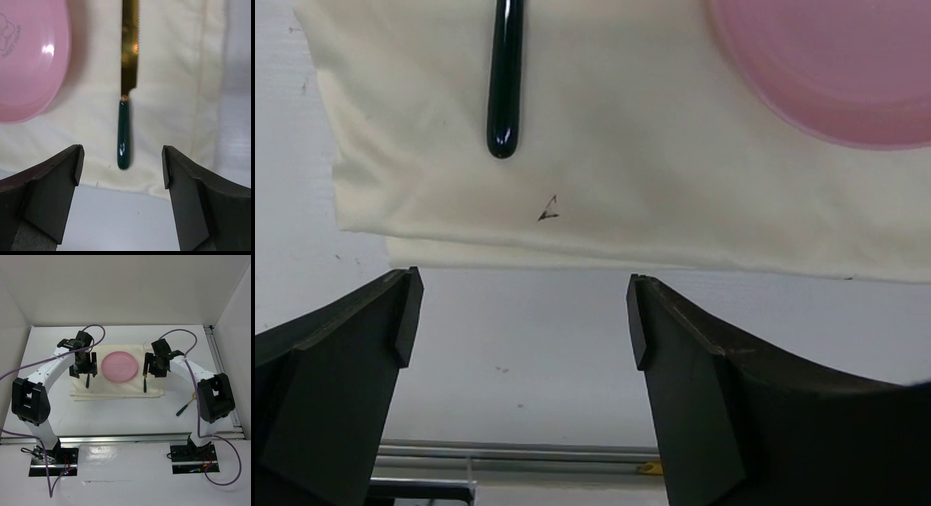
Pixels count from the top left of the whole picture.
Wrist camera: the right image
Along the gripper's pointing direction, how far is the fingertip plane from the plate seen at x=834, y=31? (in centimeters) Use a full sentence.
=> Ignoring sideways offset, the plate seen at x=834, y=31 is ahead of the fingertips along the tool axis by 12.4 cm.
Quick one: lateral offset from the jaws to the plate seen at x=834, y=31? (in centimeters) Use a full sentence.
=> The arm's lateral step to align the jaws with the plate seen at x=834, y=31 is 13.7 cm to the right.
